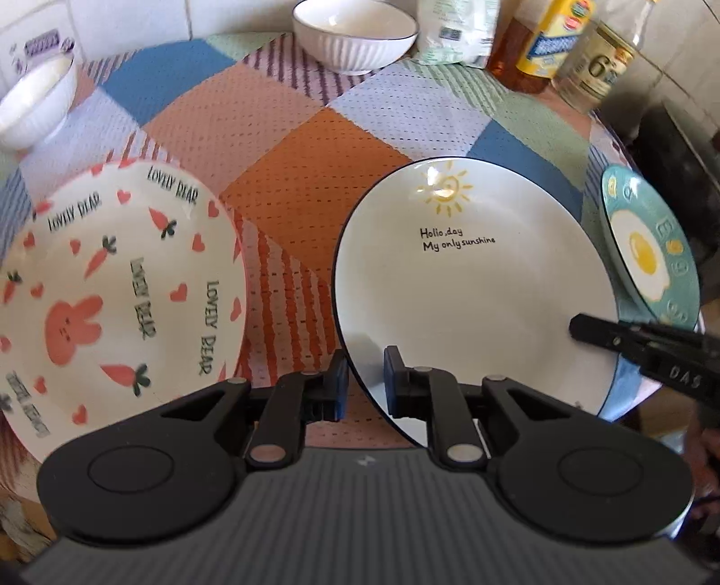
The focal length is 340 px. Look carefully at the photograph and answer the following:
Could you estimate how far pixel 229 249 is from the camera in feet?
0.56

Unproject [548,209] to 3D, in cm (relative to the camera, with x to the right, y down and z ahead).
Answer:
(13.5, -5.0, 21.5)

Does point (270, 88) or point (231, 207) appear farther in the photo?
point (270, 88)

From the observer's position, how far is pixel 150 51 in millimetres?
264

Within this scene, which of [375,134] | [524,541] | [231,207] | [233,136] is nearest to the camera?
[524,541]

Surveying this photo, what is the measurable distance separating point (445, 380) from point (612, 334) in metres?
0.15

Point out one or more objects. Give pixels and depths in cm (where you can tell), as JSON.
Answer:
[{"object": "white sun plate", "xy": [473, 288], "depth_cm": 20.2}, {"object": "rabbit-and-carrot plate", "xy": [117, 288], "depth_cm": 17.1}, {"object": "patchwork cloth", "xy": [288, 149], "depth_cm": 24.0}, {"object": "ribbed white bowl", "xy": [355, 32]}]

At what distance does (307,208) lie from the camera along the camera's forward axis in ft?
0.73

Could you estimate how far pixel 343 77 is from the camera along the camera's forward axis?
28.9 cm

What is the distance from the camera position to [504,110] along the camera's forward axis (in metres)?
0.32

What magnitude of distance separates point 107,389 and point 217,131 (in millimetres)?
207

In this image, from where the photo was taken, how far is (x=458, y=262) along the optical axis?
206 mm

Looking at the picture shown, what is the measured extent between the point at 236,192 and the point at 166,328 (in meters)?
0.10

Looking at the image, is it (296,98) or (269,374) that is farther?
(296,98)

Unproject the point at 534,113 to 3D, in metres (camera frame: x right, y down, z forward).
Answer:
(0.207, -0.198, 0.334)

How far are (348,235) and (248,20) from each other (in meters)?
0.31

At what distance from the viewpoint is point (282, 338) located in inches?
7.34

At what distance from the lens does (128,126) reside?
0.743 ft
